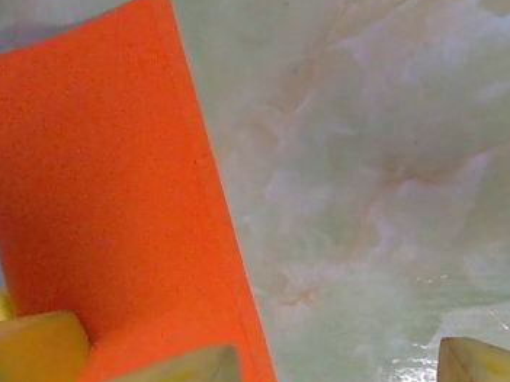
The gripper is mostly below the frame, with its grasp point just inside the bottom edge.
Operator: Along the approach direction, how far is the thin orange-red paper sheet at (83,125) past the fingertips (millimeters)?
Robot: 89 mm forward.
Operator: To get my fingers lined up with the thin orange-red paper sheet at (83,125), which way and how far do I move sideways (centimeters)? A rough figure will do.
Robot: Looks like 8 cm to the left.
